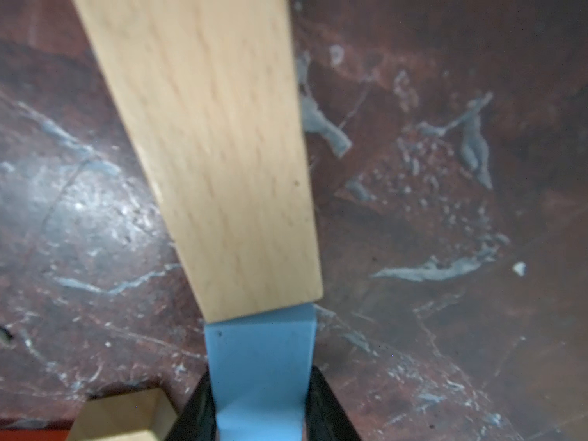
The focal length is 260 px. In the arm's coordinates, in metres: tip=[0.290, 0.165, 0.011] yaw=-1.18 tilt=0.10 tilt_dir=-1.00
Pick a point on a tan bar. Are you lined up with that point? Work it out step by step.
Tan bar: pixel (216, 162)
Where the gripper would land: (262, 380)
Error right in the picture ~ -0.010 m
Error up in the picture ~ 0.076 m
Picture right, in the arm's axes = (cos(yaw), sin(yaw)) = (cos(-1.18), sin(-1.18)) = (0.381, -0.925)
Picture up, in the arm's axes = (-sin(yaw), cos(yaw)) = (0.925, 0.381)
Move = error right * picture right + error up * picture up = -0.010 * (0.381, -0.925) + 0.076 * (0.925, 0.381) = (0.066, 0.038) m
Goal = tip + move = (0.290, 0.165) + (0.066, 0.038) = (0.356, 0.203) m
Distance to move = sqrt(0.066**2 + 0.038**2) = 0.076 m
Lined up (within 0.02 m)? 0.076 >= 0.02, so no
